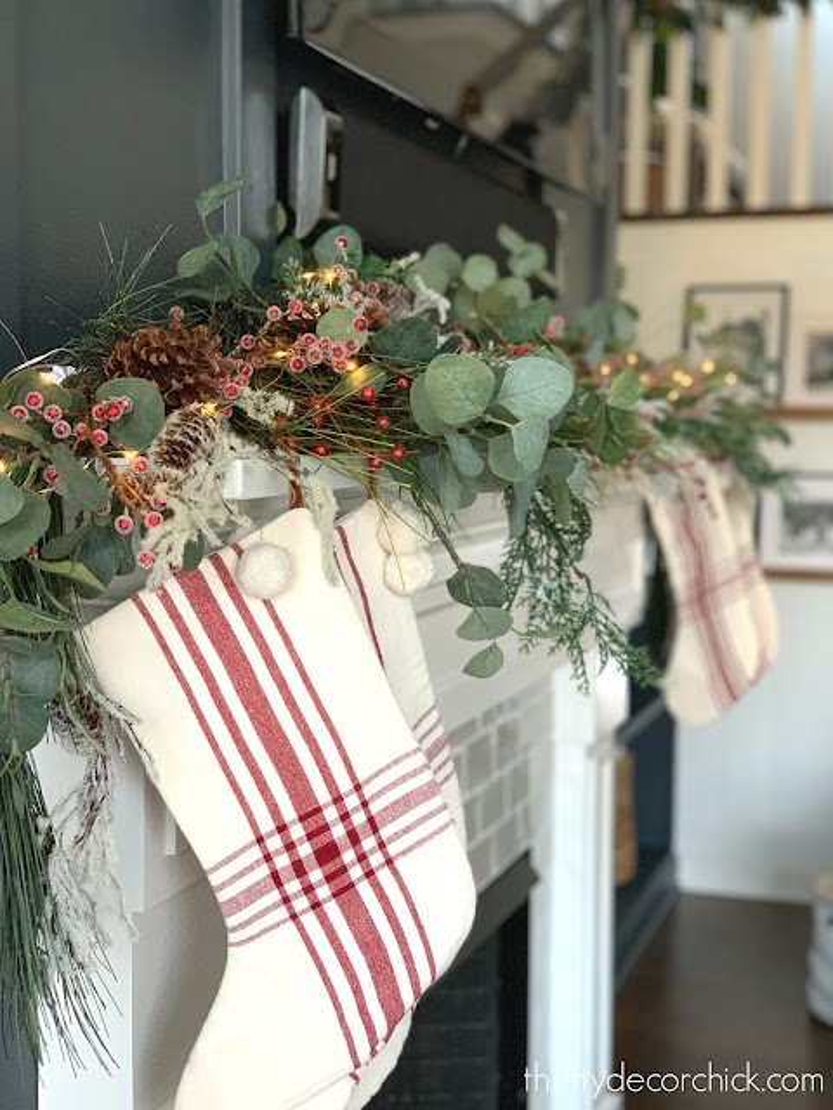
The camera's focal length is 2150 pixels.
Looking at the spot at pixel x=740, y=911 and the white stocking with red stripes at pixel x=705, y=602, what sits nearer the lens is the white stocking with red stripes at pixel x=705, y=602.
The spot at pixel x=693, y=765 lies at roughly 18.2ft from the camera.
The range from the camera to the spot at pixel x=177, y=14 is 8.8ft.
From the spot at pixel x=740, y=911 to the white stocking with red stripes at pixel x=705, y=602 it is 5.3ft.
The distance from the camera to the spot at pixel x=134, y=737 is 8.0ft.
